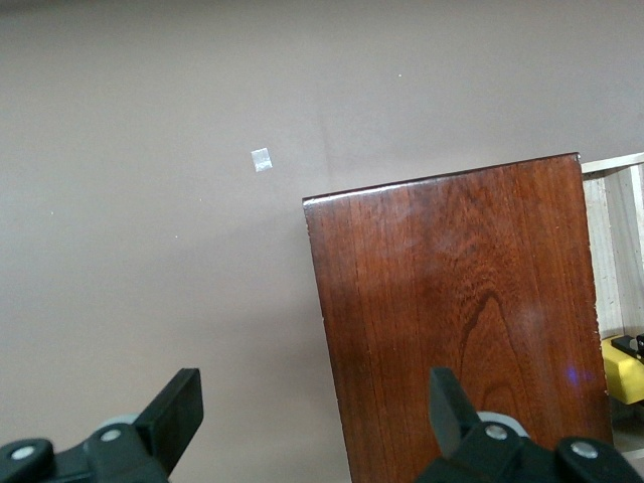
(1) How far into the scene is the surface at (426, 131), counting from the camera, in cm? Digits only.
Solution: 55.3
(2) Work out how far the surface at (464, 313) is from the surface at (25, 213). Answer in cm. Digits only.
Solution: 60.7
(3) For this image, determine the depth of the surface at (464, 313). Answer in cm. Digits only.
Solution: 36.1
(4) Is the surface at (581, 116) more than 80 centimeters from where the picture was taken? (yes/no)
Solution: No
